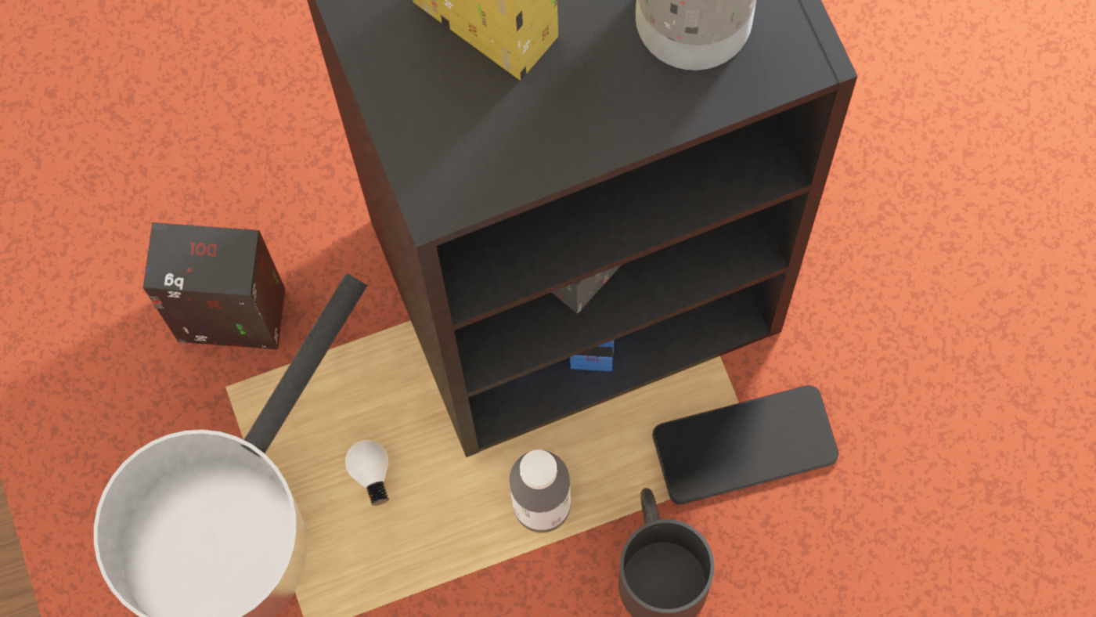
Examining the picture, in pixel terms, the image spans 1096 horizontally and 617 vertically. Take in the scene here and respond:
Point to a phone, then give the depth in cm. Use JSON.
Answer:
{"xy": [744, 445], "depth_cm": 197.3}

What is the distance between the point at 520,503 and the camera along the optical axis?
6.134ft

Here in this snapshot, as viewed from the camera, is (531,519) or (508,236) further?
(531,519)

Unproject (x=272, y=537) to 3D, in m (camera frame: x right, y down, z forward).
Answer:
(-0.242, 0.201, 1.961)

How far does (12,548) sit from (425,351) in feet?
2.86

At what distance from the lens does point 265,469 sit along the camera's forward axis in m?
1.94

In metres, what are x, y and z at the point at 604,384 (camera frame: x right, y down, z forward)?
(0.050, 0.067, 1.986)

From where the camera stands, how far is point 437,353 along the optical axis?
1.72 m

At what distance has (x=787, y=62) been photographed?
144.2 centimetres

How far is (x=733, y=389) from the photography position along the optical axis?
6.553 feet

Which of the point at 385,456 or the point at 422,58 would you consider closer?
the point at 422,58

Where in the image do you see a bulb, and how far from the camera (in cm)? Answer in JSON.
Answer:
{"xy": [369, 468], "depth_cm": 194.6}

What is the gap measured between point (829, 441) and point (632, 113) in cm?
62.1

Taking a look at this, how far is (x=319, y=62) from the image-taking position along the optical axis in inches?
82.48

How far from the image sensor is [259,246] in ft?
6.16

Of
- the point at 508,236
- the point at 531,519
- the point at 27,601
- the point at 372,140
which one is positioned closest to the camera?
the point at 372,140

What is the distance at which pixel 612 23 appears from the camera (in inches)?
57.16

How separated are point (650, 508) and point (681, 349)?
0.570 ft

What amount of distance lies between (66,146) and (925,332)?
807mm
